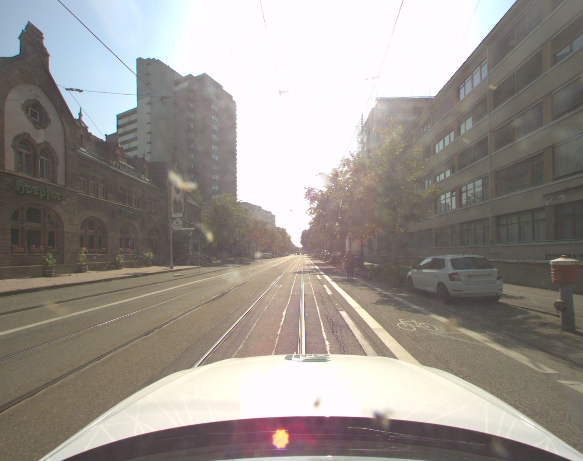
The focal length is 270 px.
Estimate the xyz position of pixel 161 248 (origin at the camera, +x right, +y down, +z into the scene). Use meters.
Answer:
(-13.77, 1.93, 29.77)

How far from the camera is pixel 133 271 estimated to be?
21081 millimetres

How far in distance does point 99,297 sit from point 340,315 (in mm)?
9729

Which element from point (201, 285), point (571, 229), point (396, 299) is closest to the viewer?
point (396, 299)

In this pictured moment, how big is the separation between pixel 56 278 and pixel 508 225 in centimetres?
3295

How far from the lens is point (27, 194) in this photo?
15.4 metres

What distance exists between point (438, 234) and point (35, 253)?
131ft

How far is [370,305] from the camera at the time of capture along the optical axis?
303 inches

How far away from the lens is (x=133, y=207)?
1008 inches

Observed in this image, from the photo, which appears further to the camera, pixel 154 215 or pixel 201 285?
pixel 154 215

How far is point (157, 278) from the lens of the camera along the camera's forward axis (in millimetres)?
18315

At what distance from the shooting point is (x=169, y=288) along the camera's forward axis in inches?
493

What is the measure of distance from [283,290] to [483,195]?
84.9ft

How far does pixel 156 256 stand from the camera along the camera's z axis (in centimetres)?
2873

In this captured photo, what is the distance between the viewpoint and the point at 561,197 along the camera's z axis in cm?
1825

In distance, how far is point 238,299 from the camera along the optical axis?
8.87m

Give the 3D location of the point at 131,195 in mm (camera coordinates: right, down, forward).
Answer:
(-14100, -2939, 25202)

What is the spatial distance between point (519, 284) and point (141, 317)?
44.6 ft

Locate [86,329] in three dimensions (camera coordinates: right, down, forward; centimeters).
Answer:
(-428, 206, 580)

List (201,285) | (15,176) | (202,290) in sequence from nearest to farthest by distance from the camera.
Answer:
(202,290)
(201,285)
(15,176)

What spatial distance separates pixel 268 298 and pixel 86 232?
57.8ft

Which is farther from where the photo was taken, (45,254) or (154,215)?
(154,215)

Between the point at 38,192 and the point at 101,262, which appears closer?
the point at 38,192
